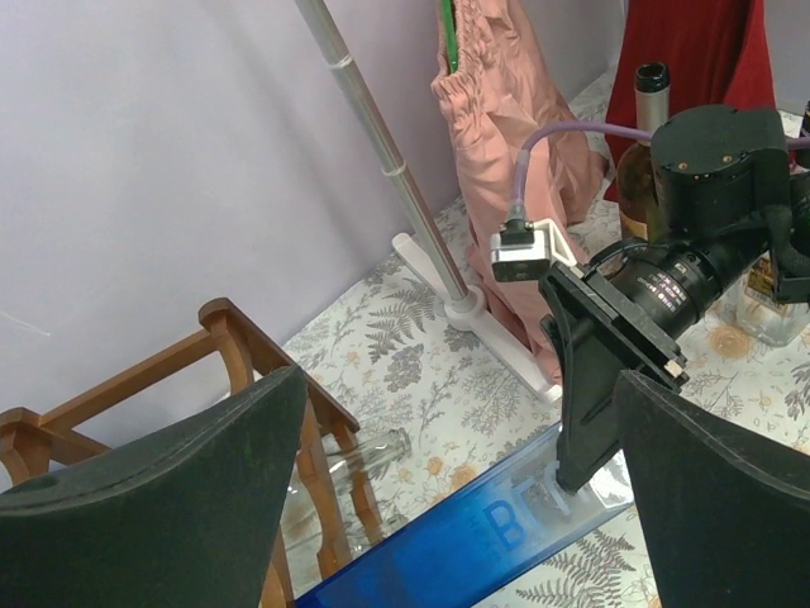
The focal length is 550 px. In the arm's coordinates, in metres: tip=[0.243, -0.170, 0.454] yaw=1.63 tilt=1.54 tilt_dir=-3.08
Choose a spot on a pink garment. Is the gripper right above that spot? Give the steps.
Pink garment: at (499, 98)
Spot straight below the gripper: below the picture
Offset right in the picture ≈ -0.007 m
Offset up in the picture ≈ 0.349 m
Picture right, in the arm's axes = (cos(yaw), sin(yaw)) = (cos(1.63), sin(1.63)) = (-0.059, 0.998)
Picture up, in the arm's axes = (-sin(yaw), cos(yaw)) = (-0.998, -0.059)
Move = offset right × picture right + offset up × picture up = -0.007 × (-0.059, 0.998) + 0.349 × (-0.998, -0.059) = (-0.348, -0.028) m
New position = tip + move = (0.243, -0.170) + (-0.348, -0.028) = (-0.105, -0.198) m
Distance to move = √((-0.348)² + (-0.028)²) = 0.349 m
Lined up (within 0.02 m)? 0.349 ≥ 0.02, so no
